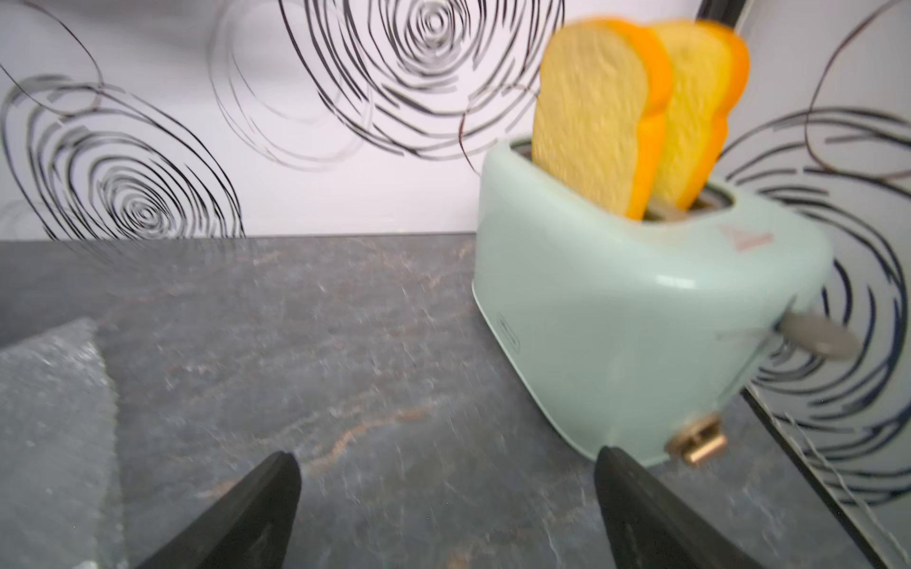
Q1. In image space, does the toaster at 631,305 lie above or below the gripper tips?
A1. Above.

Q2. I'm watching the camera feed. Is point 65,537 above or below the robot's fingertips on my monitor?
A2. Below.

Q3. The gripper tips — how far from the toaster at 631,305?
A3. 0.114 metres.

